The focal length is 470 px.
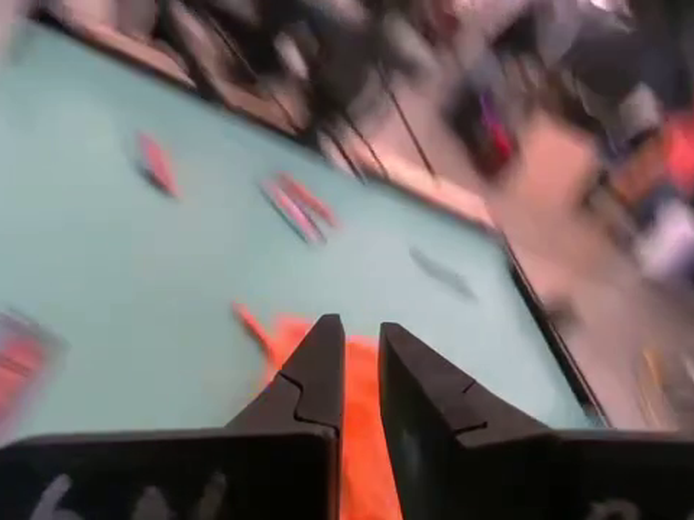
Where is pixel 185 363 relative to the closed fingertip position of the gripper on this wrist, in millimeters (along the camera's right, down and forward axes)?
(-119, 54, 214)

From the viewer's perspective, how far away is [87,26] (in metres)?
0.587

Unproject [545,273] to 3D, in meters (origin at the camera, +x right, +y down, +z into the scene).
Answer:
(1.393, 0.096, 3.361)

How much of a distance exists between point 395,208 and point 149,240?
0.388 meters

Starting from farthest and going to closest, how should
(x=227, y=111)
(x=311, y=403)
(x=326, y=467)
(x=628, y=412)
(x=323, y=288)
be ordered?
(x=628, y=412) > (x=227, y=111) > (x=323, y=288) > (x=311, y=403) > (x=326, y=467)

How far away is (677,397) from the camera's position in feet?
9.043

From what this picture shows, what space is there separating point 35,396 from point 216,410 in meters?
0.107

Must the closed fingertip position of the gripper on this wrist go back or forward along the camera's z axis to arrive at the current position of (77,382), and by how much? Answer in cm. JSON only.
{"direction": "forward", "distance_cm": 16.5}

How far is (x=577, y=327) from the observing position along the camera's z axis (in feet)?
9.303

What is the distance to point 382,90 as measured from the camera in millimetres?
646

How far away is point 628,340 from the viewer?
308.9 cm

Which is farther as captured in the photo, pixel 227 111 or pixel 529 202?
pixel 529 202

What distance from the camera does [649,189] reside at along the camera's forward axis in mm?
3456

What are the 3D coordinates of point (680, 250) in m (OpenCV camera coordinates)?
(2.418, -0.069, 3.502)

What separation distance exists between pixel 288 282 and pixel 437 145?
3.765m

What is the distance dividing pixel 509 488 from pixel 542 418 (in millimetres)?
503

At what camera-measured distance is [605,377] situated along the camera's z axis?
2541 mm

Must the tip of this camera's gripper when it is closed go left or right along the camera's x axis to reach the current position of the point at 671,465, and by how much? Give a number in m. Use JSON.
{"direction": "right", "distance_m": 0.021}

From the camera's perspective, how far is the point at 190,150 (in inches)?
20.69

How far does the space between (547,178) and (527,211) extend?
302 mm

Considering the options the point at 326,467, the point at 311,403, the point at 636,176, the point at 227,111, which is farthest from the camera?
the point at 636,176

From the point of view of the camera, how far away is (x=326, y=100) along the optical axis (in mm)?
651

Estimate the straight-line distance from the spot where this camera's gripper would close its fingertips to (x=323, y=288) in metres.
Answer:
0.361

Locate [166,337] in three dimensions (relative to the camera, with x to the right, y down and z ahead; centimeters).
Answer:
(-13.0, 5.6, 33.2)

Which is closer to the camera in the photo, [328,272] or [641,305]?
[328,272]

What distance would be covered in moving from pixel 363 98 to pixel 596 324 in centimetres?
290.6

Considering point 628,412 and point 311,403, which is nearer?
point 311,403
